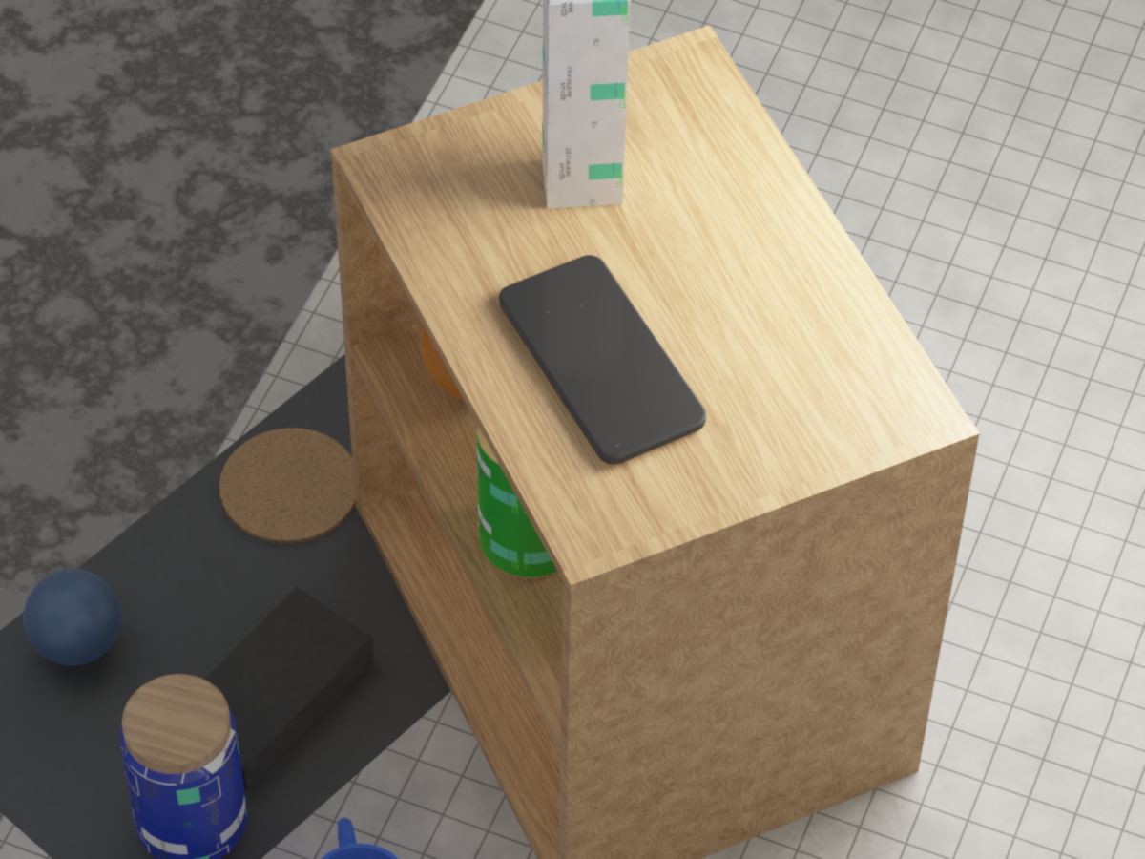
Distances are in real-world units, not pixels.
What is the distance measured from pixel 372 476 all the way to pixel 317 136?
149.7 centimetres

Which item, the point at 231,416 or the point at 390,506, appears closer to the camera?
the point at 390,506

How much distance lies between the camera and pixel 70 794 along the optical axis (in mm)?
2254

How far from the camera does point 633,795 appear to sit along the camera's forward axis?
2121mm

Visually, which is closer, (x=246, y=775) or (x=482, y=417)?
(x=482, y=417)

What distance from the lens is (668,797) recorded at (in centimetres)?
214.4

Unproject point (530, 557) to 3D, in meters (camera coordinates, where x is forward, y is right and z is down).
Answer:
(2.103, -0.027, 0.081)

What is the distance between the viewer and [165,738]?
212.7cm

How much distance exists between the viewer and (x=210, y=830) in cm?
218.6

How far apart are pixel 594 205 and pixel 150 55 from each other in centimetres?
190.2

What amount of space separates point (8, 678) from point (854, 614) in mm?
617

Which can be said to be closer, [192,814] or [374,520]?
[192,814]

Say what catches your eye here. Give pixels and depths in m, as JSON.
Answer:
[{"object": "jar", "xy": [183, 768], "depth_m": 2.122}, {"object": "phone", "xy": [602, 359], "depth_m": 1.986}]

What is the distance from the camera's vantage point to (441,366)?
216.8 cm

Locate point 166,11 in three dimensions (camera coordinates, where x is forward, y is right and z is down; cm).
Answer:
(392.1, -47.6, -49.0)

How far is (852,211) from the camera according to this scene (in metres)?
2.57

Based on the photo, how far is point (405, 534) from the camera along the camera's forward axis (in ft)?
7.79

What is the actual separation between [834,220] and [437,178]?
0.25 meters
